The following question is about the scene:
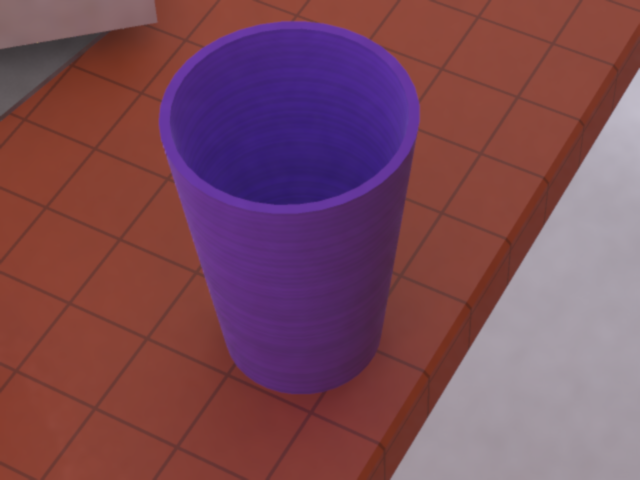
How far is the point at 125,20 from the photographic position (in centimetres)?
62.8

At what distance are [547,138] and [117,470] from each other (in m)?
0.193

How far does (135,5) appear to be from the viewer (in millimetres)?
624

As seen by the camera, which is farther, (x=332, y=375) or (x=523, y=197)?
(x=523, y=197)

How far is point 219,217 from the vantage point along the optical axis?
0.472 meters

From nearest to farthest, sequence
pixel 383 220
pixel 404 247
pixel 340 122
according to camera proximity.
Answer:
pixel 383 220 → pixel 340 122 → pixel 404 247

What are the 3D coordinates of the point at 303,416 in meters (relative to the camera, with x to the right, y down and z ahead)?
(-0.005, 0.055, 0.542)

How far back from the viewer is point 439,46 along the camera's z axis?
641mm

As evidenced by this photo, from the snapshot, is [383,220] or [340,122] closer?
[383,220]

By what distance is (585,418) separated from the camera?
5.071ft

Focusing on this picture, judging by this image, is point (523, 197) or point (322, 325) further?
point (523, 197)

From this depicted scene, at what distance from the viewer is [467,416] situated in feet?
5.087

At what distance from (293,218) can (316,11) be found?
8.17 inches

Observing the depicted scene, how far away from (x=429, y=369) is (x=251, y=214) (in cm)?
11.5

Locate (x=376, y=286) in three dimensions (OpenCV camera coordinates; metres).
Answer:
(0.017, 0.014, 0.514)

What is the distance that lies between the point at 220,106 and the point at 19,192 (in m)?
0.119

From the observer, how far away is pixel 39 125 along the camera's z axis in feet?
2.041

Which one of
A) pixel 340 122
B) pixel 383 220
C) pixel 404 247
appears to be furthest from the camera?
pixel 404 247

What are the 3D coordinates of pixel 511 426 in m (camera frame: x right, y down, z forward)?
(0.169, 0.165, 1.543)

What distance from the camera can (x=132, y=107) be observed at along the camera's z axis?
0.626 m

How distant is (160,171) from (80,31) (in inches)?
2.49

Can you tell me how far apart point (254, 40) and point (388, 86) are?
0.041 m

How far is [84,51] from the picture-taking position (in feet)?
2.113
